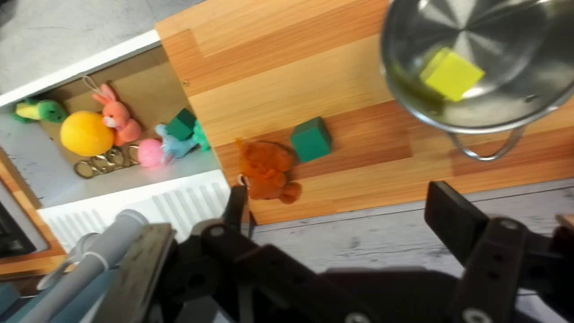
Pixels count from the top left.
How far would I have to move to get from the green cube @ [311, 138] to the block @ [452, 74] in a straight line? I need it in cm. Round it. Tell me briefly. About 12 cm apart.
how far is it the surface at [550, 239] to the surface at [561, 156]
I need it in cm. Round it. Tell me briefly. 22 cm or so.
Estimate the camera's range to the block @ [452, 74]. I need it in cm. Round it. Tell me briefly. Close to 24 cm.
the depth at the green cube @ [311, 138]? I need it in cm. Round it. Tell me briefly. 30 cm or so.
Nearer to camera: the surface at [67, 198], or the surface at [561, 156]? Answer in a sentence. I'd say the surface at [561, 156].
How do the surface at [13, 291] and the surface at [183, 257] compare, which is closer to the camera? Answer in a sentence. That would be the surface at [183, 257].
